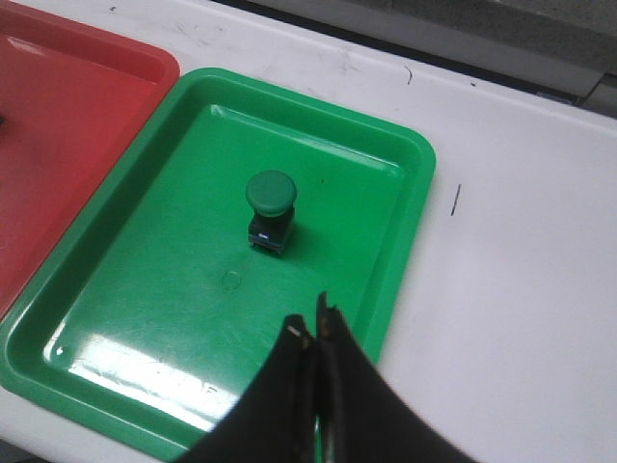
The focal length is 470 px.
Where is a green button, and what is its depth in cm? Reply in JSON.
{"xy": [271, 190], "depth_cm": 35.1}
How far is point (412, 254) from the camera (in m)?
0.417
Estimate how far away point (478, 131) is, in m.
0.492
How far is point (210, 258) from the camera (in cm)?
40.1
